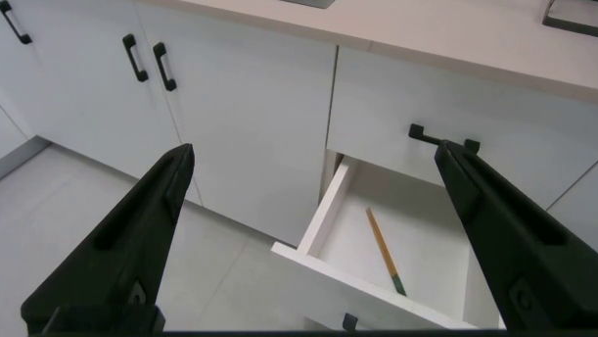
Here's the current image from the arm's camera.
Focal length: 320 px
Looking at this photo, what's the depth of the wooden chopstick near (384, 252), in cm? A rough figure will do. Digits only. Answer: 66
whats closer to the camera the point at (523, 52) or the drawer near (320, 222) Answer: point at (523, 52)
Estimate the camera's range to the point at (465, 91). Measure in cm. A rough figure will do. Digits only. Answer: 44
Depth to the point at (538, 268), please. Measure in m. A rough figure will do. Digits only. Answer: 0.08
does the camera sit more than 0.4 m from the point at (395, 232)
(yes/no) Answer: yes
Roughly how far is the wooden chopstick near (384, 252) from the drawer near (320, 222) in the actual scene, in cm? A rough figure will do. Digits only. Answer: 19
